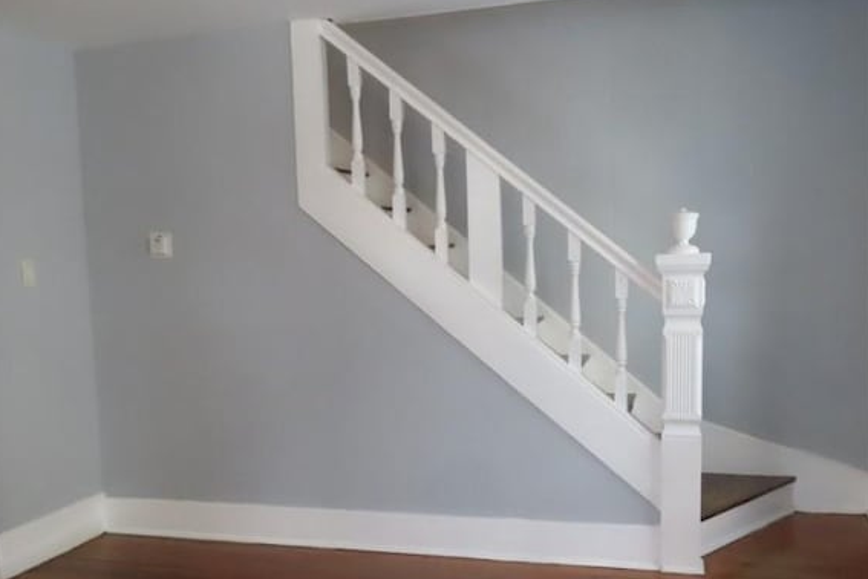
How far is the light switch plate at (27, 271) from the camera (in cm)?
364.8
